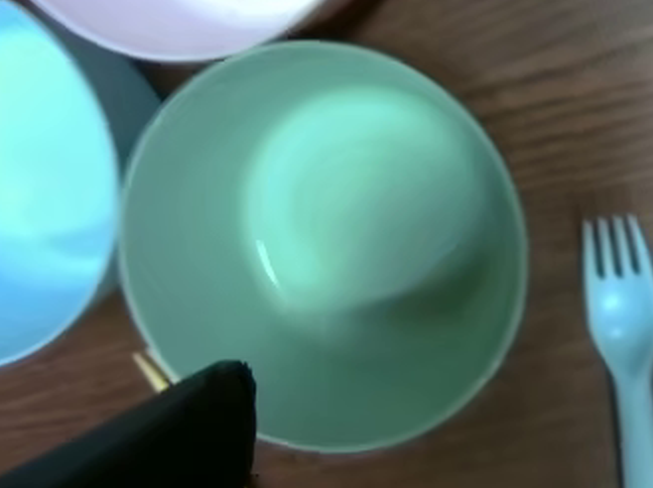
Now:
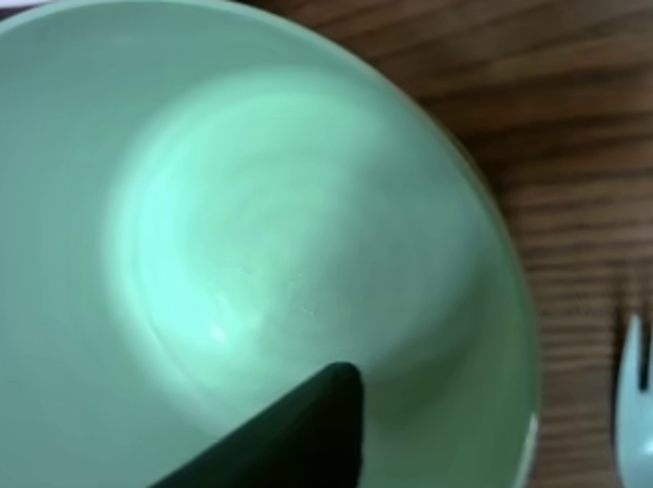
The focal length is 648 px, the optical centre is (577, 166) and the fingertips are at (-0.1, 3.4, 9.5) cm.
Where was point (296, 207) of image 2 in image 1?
[366, 177]
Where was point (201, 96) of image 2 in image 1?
[309, 107]
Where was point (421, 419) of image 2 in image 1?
[441, 317]
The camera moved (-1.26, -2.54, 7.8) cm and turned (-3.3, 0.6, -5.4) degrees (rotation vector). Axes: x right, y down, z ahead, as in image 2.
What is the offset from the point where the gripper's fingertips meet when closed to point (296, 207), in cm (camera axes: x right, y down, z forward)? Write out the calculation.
Same point in image 1: (366, 177)
Lens distortion: small
Corrected for the turn = (366, 177) rotated by (3.3, -0.6, 5.4) degrees = (360, 119)
Shift in y = 119 - 207 = -88 px
Pixels from centre = 119 - 166 = -47 px
Depth = (focal length * move down - pixels from centre * move ahead) / shift = (648 * (-2.54) - (-47) * 7.8) / (-88) = (-1645.92 - (-366.6)) / (-88) = -1279.32 / (-88) = 14.5 cm
Right of the camera = (x - centre x) * depth / focal length = (296 - 577) * 14.5 / 648 = -6.3 cm
Down from the camera = (y - centre y) * depth / focal length = (207 - 166) * 14.5 / 648 = 0.9 cm
From the fingertips = (right, down, depth) - fingertips = (-6.3, 0.9, 14.5) - (-0.1, 3.4, 9.5) = (-6.2, -2.5, 5.0) cm
If I closed now, would that point be between the fingertips? no
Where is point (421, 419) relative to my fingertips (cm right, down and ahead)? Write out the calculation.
Same point in image 1: (441, 317)
Lens distortion: small
Corrected for the turn = (441, 317) rotated by (3.3, -0.6, 5.4) degrees = (424, 265)
Shift in y = 265 - 419 = -154 px
Pixels from centre = 265 - 166 = 99 px
Depth = (focal length * move down - pixels from centre * move ahead) / shift = (648 * (-2.54) - 99 * 7.8) / (-154) = (-1645.92 - 772.2) / (-154) = -2418.12 / (-154) = 15.7 cm
Right of the camera = (x - centre x) * depth / focal length = (421 - 577) * 15.7 / 648 = -3.8 cm
Down from the camera = (y - centre y) * depth / focal length = (419 - 166) * 15.7 / 648 = 6.1 cm
From the fingertips = (right, down, depth) - fingertips = (-3.8, 6.1, 15.7) - (-0.1, 3.4, 9.5) = (-3.7, 2.7, 6.2) cm
If I closed now, would that point be between the fingertips? no
